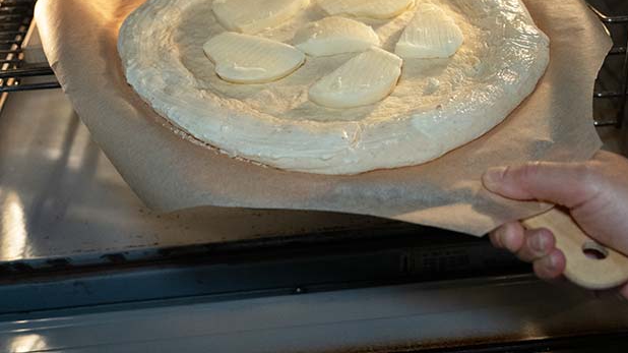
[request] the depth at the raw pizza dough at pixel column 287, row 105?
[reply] Approximately 75.8 cm.
